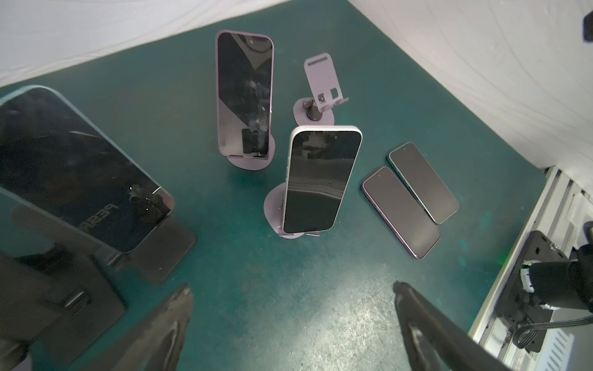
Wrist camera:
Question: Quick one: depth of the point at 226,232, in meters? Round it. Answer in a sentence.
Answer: The z-distance from the camera to the point at 226,232 is 0.30 m.

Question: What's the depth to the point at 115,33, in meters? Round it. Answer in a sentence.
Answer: Seen from the camera, the point at 115,33 lies at a depth of 0.38 m.

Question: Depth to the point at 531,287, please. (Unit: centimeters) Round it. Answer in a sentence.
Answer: Measured from the camera, the point at 531,287 is 33 cm away.

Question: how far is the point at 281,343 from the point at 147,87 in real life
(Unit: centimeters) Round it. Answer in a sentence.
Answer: A straight line from the point at 147,87 to the point at 281,343 would be 44 cm long.

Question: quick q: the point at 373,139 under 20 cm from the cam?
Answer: no

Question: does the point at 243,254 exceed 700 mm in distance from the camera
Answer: no

